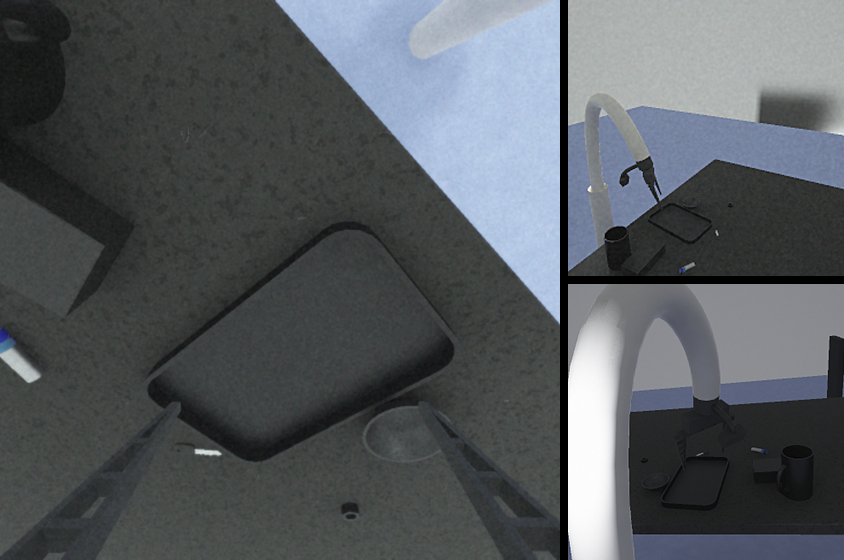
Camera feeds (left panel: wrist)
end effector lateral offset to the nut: 0.058 m to the right
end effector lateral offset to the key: 0.111 m to the left
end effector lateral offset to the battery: 0.232 m to the left
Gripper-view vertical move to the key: down
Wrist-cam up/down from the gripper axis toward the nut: down
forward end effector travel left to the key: 0.149 m
